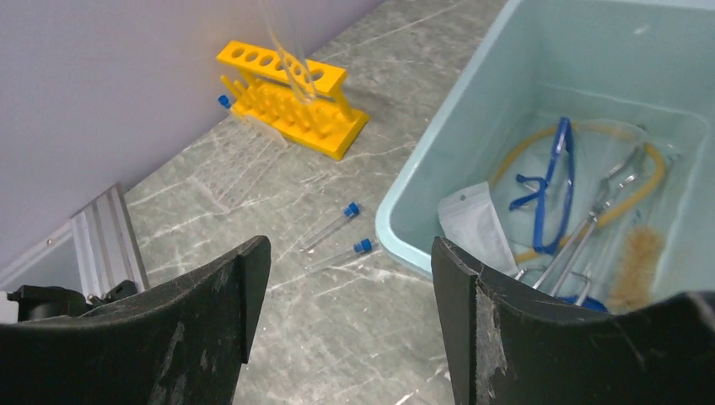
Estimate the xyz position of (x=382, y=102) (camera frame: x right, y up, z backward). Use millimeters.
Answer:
(26, 141, -525)

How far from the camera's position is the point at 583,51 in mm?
353

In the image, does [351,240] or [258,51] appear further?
[258,51]

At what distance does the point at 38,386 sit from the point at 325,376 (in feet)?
1.182

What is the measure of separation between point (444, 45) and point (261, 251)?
1.643ft

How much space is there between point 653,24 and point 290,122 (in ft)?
1.388

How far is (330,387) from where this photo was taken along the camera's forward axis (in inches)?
14.44

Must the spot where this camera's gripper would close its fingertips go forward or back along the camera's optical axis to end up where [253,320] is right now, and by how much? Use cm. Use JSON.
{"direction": "back", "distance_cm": 2.2}

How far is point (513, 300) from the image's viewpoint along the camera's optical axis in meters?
0.080

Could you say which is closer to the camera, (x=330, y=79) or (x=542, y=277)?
(x=542, y=277)

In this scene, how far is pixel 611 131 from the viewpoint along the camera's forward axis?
15.88 inches

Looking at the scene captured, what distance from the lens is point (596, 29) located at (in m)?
0.330

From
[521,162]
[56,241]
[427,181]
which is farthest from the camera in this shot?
[56,241]

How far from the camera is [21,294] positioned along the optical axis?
13.22 inches

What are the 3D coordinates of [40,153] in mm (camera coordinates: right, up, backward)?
(-461, 67, -516)

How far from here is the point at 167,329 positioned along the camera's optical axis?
2.83 inches

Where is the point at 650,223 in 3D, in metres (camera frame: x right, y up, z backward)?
(0.270, -0.021, -0.341)

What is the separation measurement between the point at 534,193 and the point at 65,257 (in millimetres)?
677

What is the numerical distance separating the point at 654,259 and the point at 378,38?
481mm

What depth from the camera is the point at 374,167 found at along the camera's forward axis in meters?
0.476

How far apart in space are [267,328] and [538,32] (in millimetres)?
428

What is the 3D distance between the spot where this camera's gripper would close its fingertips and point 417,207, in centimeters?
16.7

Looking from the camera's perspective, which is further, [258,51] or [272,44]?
[272,44]

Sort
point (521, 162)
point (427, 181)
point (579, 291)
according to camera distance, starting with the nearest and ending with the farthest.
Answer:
1. point (427, 181)
2. point (579, 291)
3. point (521, 162)

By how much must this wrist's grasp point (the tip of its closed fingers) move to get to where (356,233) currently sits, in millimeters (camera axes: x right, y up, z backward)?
(-4, -20, -290)

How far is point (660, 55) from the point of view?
0.317m

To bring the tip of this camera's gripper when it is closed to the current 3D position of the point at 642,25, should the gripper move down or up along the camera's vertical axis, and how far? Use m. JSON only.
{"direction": "up", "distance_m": 0.167}
